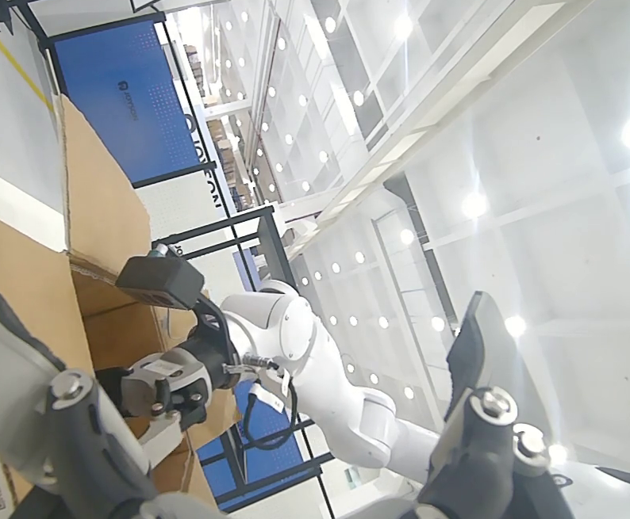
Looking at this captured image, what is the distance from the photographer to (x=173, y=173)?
3.20m

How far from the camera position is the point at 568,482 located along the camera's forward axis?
45.6 centimetres

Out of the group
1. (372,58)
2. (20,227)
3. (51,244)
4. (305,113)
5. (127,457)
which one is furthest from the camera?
(305,113)

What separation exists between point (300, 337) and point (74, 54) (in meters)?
3.85

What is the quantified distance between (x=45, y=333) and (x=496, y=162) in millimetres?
5914

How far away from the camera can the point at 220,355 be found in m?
0.34

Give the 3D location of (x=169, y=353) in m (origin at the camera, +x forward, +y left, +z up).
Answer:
(0.331, 0.132, -0.085)

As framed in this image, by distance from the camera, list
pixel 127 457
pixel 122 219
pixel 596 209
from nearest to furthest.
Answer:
pixel 127 457, pixel 122 219, pixel 596 209

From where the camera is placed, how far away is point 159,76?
3.24m

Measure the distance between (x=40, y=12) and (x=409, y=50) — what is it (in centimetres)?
429.6

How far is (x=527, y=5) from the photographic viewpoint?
13.408ft

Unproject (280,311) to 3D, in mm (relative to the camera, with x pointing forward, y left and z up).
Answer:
(397, 36, -55)

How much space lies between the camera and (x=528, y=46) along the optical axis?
457.7 centimetres

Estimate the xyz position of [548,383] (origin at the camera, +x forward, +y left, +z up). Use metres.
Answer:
(5.199, -3.173, -1.676)

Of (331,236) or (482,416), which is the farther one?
(331,236)

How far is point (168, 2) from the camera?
3.11 meters

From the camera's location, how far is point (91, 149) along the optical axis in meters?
0.30

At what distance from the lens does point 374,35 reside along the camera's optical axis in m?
5.34

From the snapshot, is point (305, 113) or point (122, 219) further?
point (305, 113)

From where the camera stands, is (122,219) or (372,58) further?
(372,58)

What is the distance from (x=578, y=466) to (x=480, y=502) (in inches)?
23.24

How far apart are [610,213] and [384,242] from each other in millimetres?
3216

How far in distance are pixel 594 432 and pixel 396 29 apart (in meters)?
5.88
